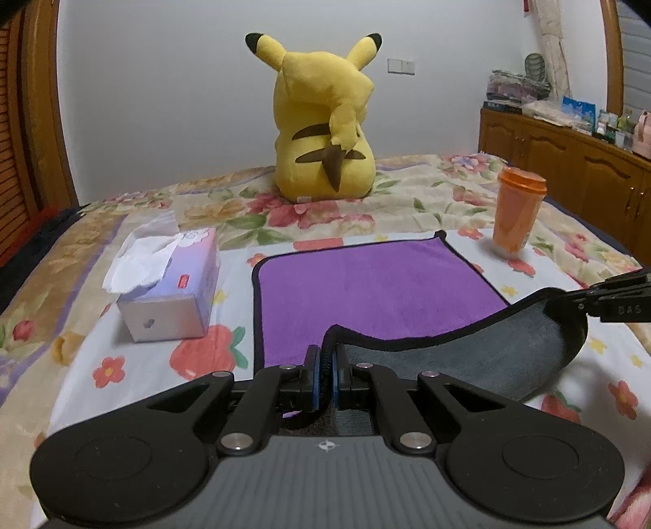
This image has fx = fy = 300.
Q1. Checking: how far is pixel (299, 402) from my camera right now?
A. 9.4 cm B. 4.6 cm
A1. A

Q2. Let me know the depth of pixel (116, 127).
A. 117.5 cm B. 221.6 cm
A2. A

Q3. What's the straight distance from pixel (492, 143) over to pixel (178, 143)?
A. 183.5 cm B. 283.1 cm C. 77.0 cm D. 118.9 cm
A3. A

Q4. Report the depth value at pixel (178, 143).
A. 260.1 cm B. 68.9 cm C. 133.9 cm D. 35.5 cm
A4. C

Q5. Is pixel (315, 296) out past 10 cm from the camera?
A. Yes B. No
A5. A

Q6. I want to know how far pixel (182, 101) is from the camera.
A. 122.2 cm B. 85.0 cm C. 175.6 cm D. 59.1 cm
A6. A

Q7. What's the range from the camera to pixel (492, 143)?
A. 37.8 cm B. 313.1 cm C. 76.5 cm D. 154.8 cm
A7. D

